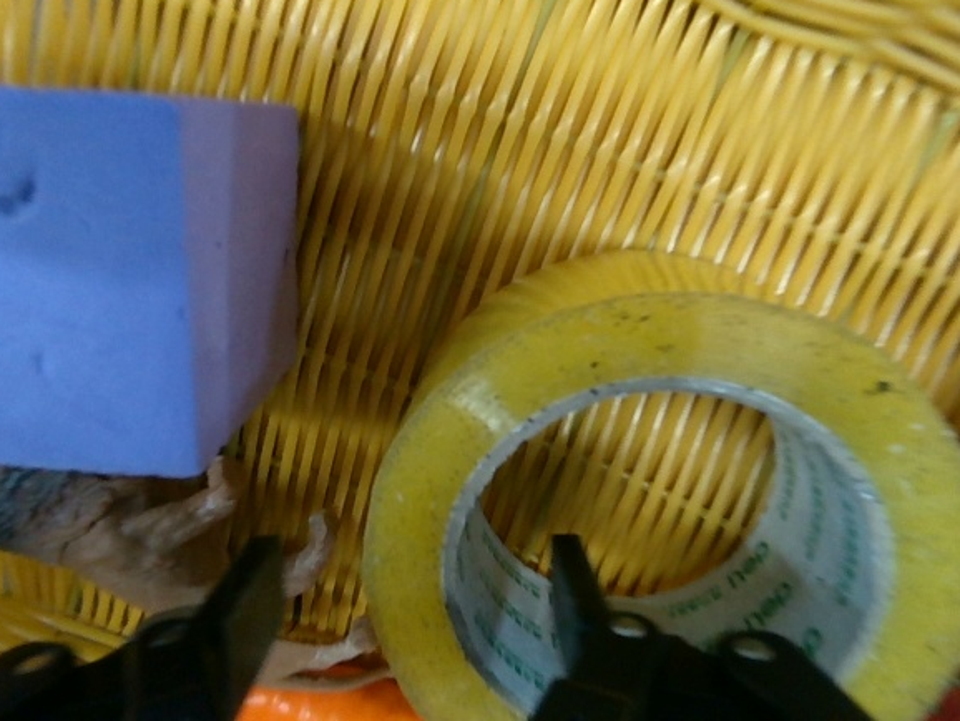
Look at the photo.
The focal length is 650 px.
Prompt: Looking across the image horizontally, which side of the tape seen at (x=859, y=562) are the gripper fingers on?
Response: Left.

Prompt: Measured from the tape seen at (x=859, y=562), is the yellow basket seen at (x=744, y=97) up or down in the camera frame?
Response: Up.

Prompt: Moving left or right — which one takes the gripper toward the yellow basket seen at (x=744, y=97)?
Response: Right.

